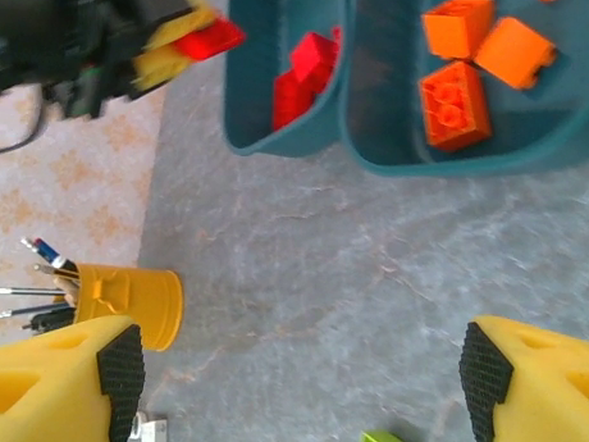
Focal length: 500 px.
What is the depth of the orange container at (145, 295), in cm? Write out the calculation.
Real size ≈ 11.3 cm
Opposite edges: (78, 303), (182, 312)
Size in pixels = √((182 - 78)² + (312 - 303)²) = 104 px
Distance = focal length · real size / size in pixels = 500 · 11.3 / 104 = 54.3 cm
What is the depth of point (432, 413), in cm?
30.0
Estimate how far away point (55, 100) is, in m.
0.291
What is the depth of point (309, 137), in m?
0.392
